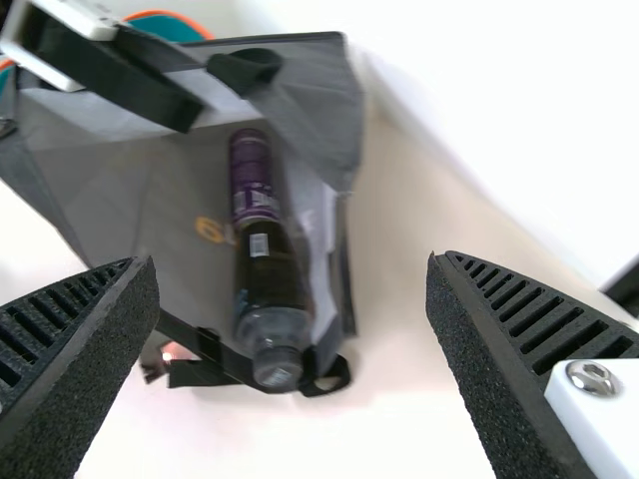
Q1. What would you say the width of the black cap is in meters? Number only.
A1. 0.041

Q2. What's the as-the-crow-flies distance from the black cap at (278, 368) to the bottle at (272, 321) in meters? Number only.
A2. 0.042

